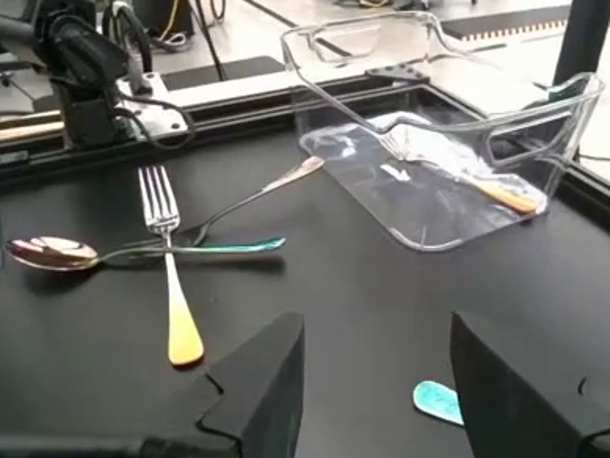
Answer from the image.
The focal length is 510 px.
- Need depth of the orange-handled fork at column 170, row 261 from the camera. Answer in cm.
- approx. 38.1 centimetres
- What's the approach distance from the fingertips to the copper spoon at column 54, row 253? Answer in cm.
- approx. 24.5 centimetres
- What is the lateral distance, with direction, from the gripper tips to the orange-handled fork at column 170, row 261? Answer in cm.
- left 13.0 centimetres
- For alignment with the copper spoon at column 54, row 253, would you move the gripper left or right?
- left
